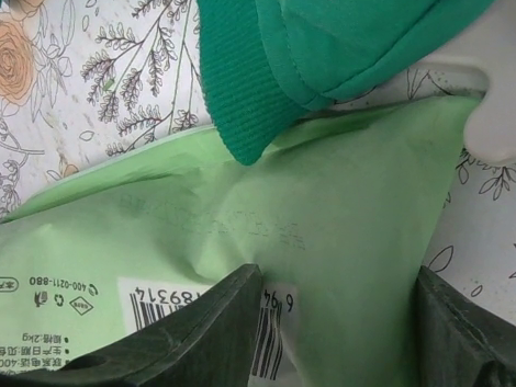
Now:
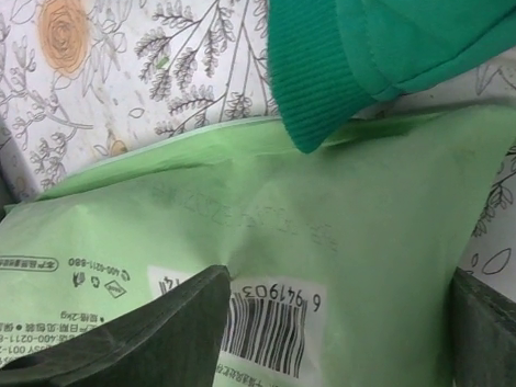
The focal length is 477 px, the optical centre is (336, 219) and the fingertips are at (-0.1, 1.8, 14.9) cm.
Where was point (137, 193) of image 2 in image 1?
[104, 206]
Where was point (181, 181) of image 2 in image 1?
[149, 191]
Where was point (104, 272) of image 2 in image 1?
[70, 288]
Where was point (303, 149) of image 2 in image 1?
[243, 161]
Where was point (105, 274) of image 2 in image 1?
[71, 291]
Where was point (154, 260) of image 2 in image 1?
[123, 272]
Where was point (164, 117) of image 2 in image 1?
[114, 139]
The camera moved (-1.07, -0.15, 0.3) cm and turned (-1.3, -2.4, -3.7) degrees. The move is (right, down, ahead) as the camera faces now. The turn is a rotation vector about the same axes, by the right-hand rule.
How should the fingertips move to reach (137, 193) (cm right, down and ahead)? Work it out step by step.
Same point in image 1: (104, 206)
Lens distortion: too large to triangulate
Depth ≈ 17.6 cm
Right of the camera = (x - centre x) · depth / focal length = (137 - 336) · 17.6 / 477 = -7.3 cm
Down from the camera = (y - centre y) · depth / focal length = (193 - 219) · 17.6 / 477 = -1.0 cm
Offset = (right, down, depth) - fingertips = (-7.3, -1.0, 17.6) - (-0.1, 1.8, 14.9) = (-7.2, -2.8, 2.7) cm
Would the fingertips close on that exact spot? no
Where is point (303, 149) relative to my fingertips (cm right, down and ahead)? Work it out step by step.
Same point in image 1: (243, 161)
Lens distortion: small
Without the rotation = (243, 161) rotated by (1.3, 2.4, 3.7) degrees = (268, 145)
Disparity in x = 268 - 303 = -35 px
Pixels from centre = 268 - 336 = -68 px
Depth = (focal length · move right - pixels from centre · move ahead) / disparity = (477 · (-1.07) - (-68) · 0.3) / (-35) = (-510.39 - (-20.4)) / (-35) = -489.99 / (-35) = 14.0 cm
Right of the camera = (x - centre x) · depth / focal length = (303 - 336) · 14.0 / 477 = -1.0 cm
Down from the camera = (y - centre y) · depth / focal length = (149 - 219) · 14.0 / 477 = -2.1 cm
Offset = (right, down, depth) - fingertips = (-1.0, -2.1, 14.0) - (-0.1, 1.8, 14.9) = (-0.9, -3.9, -0.9) cm
Would the fingertips close on that exact spot? no
